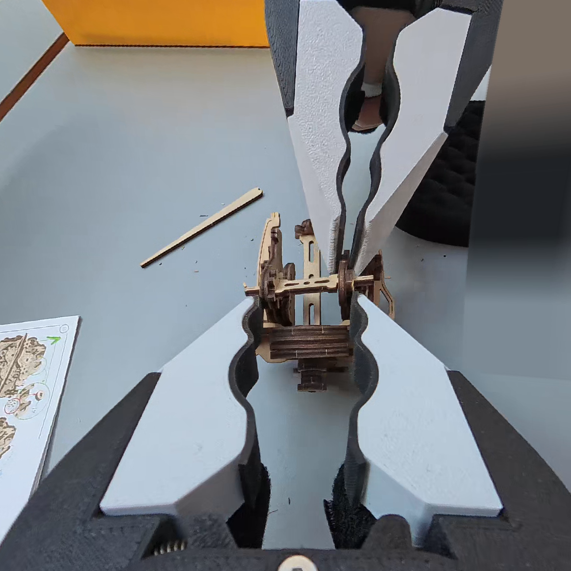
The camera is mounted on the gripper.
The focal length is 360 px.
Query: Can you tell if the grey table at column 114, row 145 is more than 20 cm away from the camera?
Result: yes
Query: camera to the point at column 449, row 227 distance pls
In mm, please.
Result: About 225 mm from the camera.
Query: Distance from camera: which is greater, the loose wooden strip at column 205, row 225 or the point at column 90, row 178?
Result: The farther one is the point at column 90, row 178.
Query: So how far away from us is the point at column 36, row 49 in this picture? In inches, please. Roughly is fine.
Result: Somewhere near 19 in.
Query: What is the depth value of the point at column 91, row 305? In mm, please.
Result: 254 mm from the camera.
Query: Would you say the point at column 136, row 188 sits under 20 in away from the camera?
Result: yes
